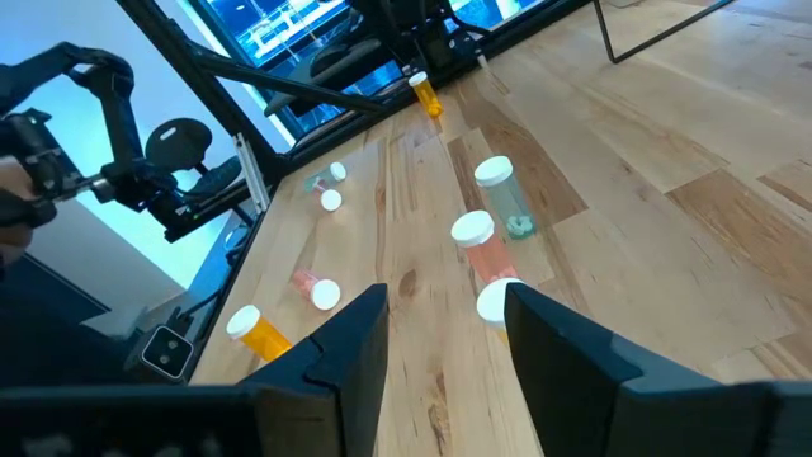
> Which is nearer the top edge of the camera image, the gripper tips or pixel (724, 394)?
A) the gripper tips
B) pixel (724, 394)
A
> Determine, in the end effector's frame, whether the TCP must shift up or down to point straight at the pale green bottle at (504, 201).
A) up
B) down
B
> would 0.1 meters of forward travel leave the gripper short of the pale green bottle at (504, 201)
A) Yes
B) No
A
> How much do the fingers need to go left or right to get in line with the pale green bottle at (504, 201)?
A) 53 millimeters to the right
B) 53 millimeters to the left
A
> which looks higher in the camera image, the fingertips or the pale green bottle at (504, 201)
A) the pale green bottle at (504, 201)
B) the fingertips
A
